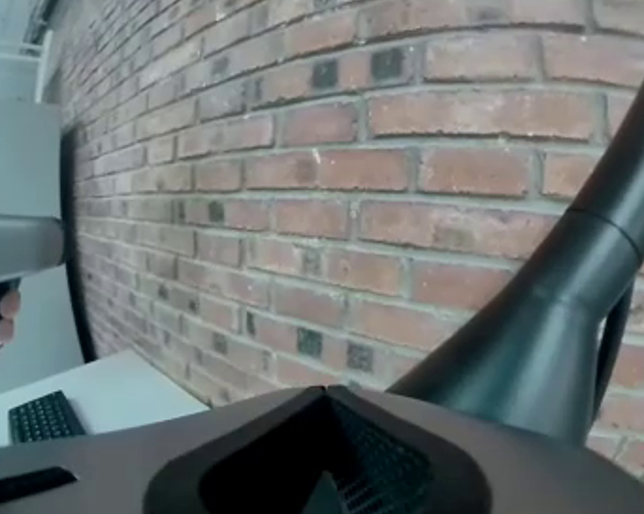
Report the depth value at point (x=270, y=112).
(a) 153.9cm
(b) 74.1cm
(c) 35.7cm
(c)

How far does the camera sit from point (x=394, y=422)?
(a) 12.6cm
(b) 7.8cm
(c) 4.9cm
(b)

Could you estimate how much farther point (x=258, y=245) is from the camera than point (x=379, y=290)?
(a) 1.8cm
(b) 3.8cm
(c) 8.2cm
(c)

